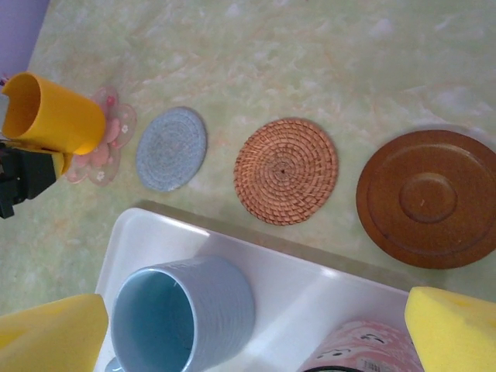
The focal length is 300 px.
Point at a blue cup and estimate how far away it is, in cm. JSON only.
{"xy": [183, 317], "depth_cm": 31.3}
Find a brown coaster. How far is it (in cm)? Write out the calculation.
Position in the image: (287, 163)
Edge pixels: (247, 209), (324, 132)
Apparent span = √((324 - 247)² + (209 - 132)²) = 109 px
Physical span ≈ 10.7 cm
Distance = focal length × physical span / apparent span = 300 × 10.7 / 109 = 29.4 cm
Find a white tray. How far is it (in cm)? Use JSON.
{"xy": [304, 298], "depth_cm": 26.9}
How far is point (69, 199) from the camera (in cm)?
44.9
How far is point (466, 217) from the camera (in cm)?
22.3
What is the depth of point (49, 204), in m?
0.470
